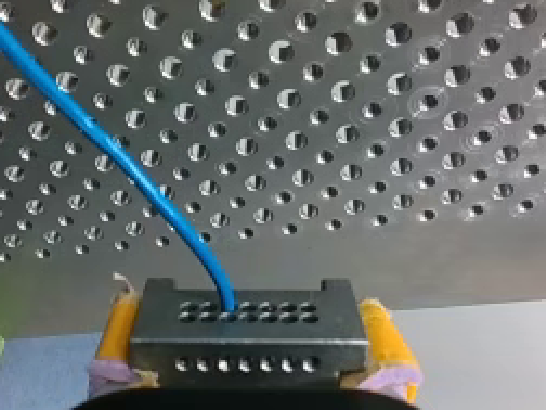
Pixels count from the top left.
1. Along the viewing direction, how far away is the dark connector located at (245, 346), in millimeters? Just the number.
106
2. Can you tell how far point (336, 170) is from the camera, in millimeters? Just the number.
271
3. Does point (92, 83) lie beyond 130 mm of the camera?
yes
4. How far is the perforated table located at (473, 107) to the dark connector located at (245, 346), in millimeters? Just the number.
173
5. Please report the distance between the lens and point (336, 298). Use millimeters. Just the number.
117
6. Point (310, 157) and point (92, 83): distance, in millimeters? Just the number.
90
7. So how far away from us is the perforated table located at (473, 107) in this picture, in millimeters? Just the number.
248
